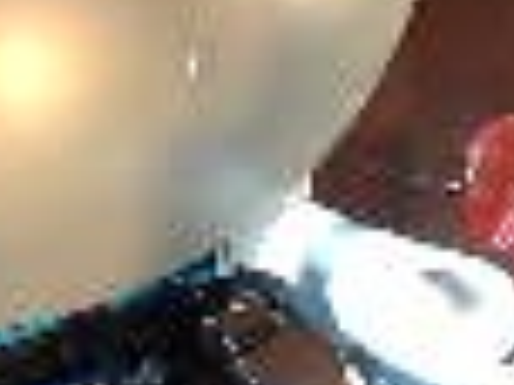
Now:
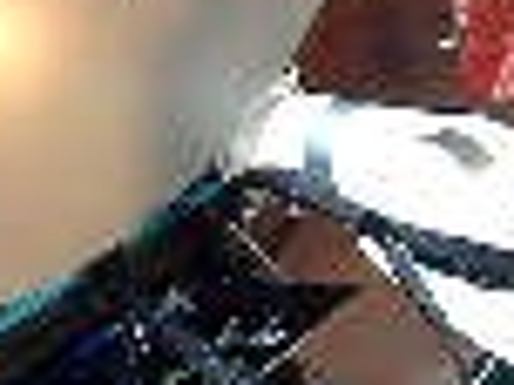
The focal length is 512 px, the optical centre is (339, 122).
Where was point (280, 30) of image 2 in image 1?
[306, 143]
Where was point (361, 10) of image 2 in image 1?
[377, 139]
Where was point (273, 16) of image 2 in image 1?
[303, 130]
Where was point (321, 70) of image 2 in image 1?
[333, 189]
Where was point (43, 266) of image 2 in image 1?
[29, 303]
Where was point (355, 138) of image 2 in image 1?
[354, 262]
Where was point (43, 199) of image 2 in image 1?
[49, 239]
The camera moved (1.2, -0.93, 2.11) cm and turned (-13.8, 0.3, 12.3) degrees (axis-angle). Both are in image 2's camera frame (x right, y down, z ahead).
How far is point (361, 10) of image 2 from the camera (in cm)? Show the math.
In image 1: (377, 139)
Lens distortion: small
With the camera's turn undone = (377, 139) rotated by (13.8, -0.3, -12.3) degrees = (365, 7)
Parallax in x = 365 - 361 = 4 px, too small to triangulate
Estimated depth ≈ 172.2 cm
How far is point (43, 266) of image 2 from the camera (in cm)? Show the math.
In image 1: (29, 303)
Lens distortion: too large to triangulate
Estimated depth ≈ 35.3 cm
